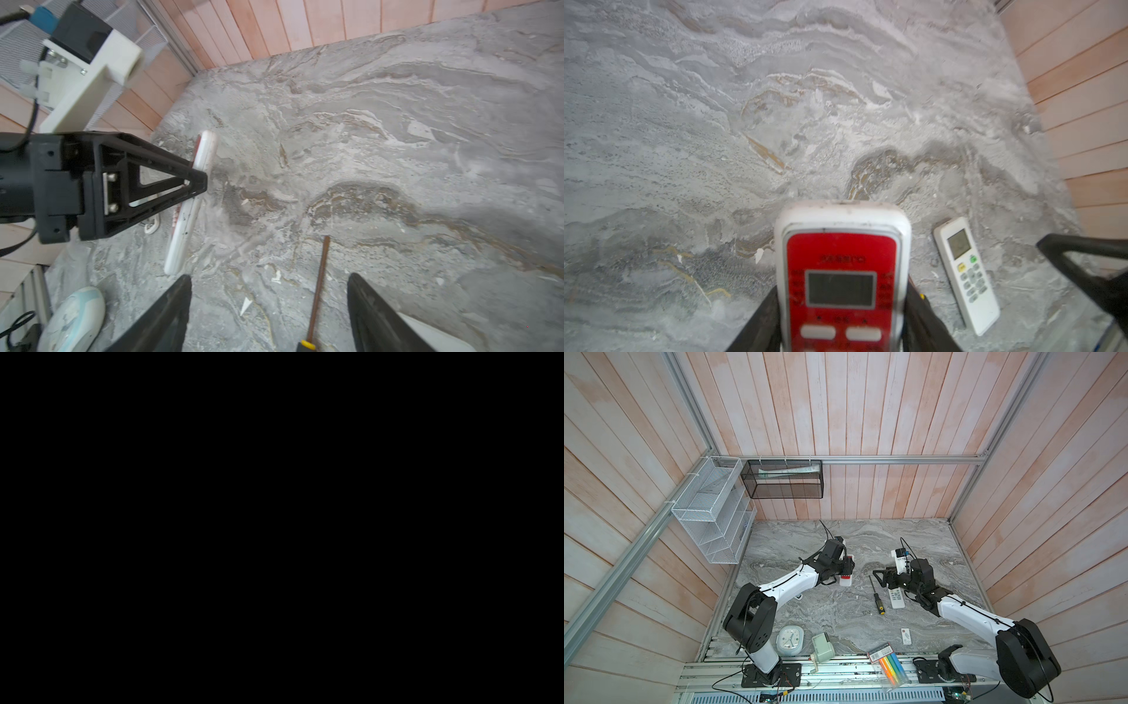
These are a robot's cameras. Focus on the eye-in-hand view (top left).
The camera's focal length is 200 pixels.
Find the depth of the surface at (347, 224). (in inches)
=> 9 in
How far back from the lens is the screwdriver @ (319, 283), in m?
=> 0.21 m
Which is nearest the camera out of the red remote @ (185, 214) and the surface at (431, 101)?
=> The red remote @ (185, 214)
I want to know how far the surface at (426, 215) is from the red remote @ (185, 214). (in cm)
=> 24 cm
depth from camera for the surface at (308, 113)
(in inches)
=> 14 in
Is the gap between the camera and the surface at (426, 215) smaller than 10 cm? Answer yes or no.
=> No
